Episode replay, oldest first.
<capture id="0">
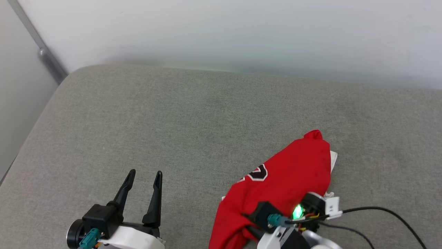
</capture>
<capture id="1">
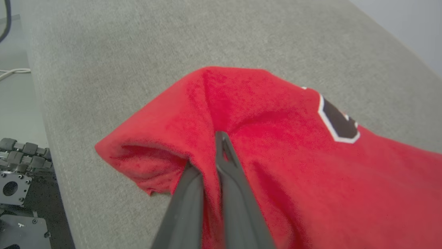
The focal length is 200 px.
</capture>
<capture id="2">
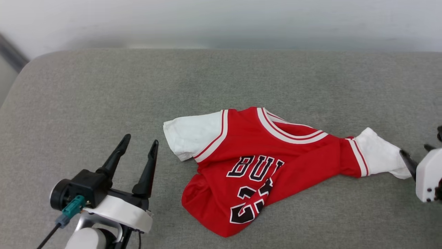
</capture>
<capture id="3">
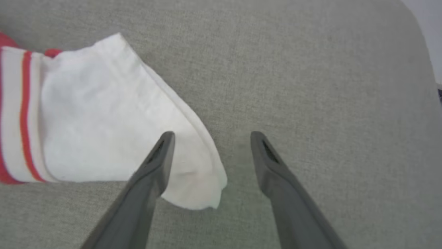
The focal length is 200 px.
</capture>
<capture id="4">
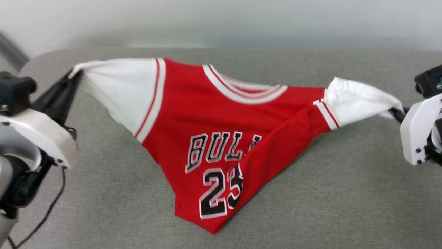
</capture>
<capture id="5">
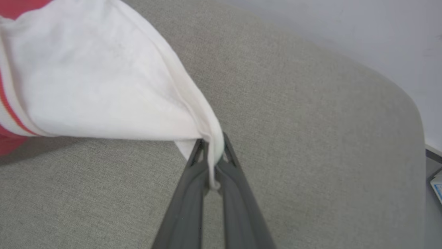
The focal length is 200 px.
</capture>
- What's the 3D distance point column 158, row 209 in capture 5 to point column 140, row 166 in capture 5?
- 46mm.
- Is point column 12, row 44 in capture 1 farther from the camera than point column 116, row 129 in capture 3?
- Yes.
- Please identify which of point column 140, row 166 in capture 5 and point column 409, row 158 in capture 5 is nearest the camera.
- Point column 140, row 166 in capture 5.
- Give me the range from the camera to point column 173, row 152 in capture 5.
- 204mm.
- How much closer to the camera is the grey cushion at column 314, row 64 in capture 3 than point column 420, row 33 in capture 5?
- 210mm.
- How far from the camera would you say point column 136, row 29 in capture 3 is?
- 150mm.
